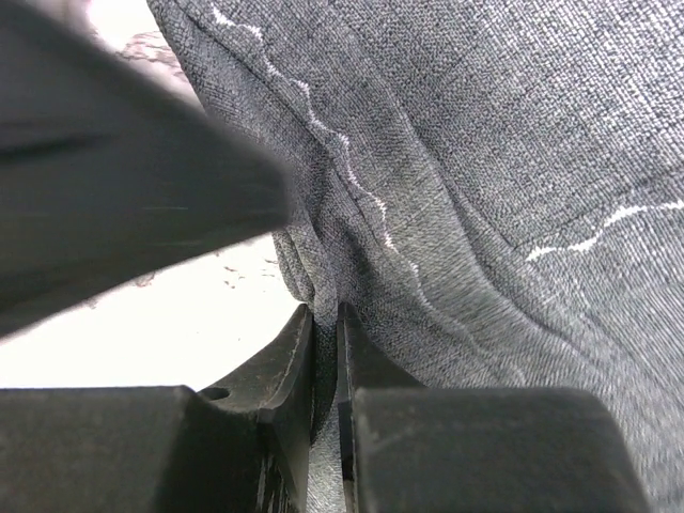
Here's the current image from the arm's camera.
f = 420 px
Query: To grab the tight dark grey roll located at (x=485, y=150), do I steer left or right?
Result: right
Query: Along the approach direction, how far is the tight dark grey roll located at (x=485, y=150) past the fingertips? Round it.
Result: about 0.02 m
